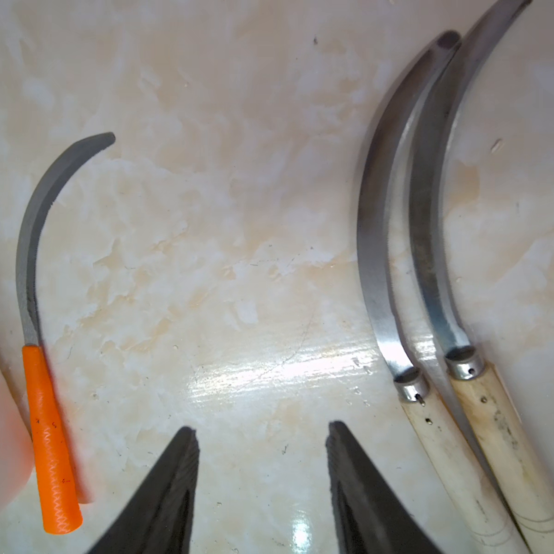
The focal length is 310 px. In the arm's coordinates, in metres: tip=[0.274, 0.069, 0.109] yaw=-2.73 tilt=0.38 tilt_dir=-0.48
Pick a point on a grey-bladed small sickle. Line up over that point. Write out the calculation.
Grey-bladed small sickle: pixel (84, 148)
Where the gripper would land: (305, 326)
Error right in the image ~ -0.149 m
Error up in the image ~ 0.103 m
Image right, in the arm's axes = (cos(yaw), sin(yaw)) = (cos(-2.73), sin(-2.73)) = (-0.916, -0.400)
Image up, in the arm's axes = (-sin(yaw), cos(yaw)) = (0.400, -0.916)
Move = error right * image right + error up * image up = -0.149 * (-0.916, -0.400) + 0.103 * (0.400, -0.916) = (0.178, -0.035) m
Target = tip + move = (0.274, 0.069) + (0.178, -0.035) = (0.452, 0.034) m
Distance to move = sqrt(0.178**2 + (-0.035)**2) = 0.181 m
Lined up to begin with (within 0.02 m)? 0.181 >= 0.02, so no
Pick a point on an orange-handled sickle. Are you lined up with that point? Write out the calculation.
Orange-handled sickle: pixel (62, 516)
Where the gripper would land: (305, 326)
Error right in the image ~ -0.189 m
Error up in the image ~ -0.163 m
Image right, in the arm's axes = (cos(yaw), sin(yaw)) = (cos(-2.73), sin(-2.73)) = (-0.916, -0.400)
Image up, in the arm's axes = (-sin(yaw), cos(yaw)) = (0.400, -0.916)
Move = error right * image right + error up * image up = -0.189 * (-0.916, -0.400) + (-0.163) * (0.400, -0.916) = (0.108, 0.225) m
Target = tip + move = (0.274, 0.069) + (0.108, 0.225) = (0.382, 0.294) m
Distance to move = sqrt(0.108**2 + 0.225**2) = 0.250 m
Lined up (within 0.02 m)? 0.250 >= 0.02, so no
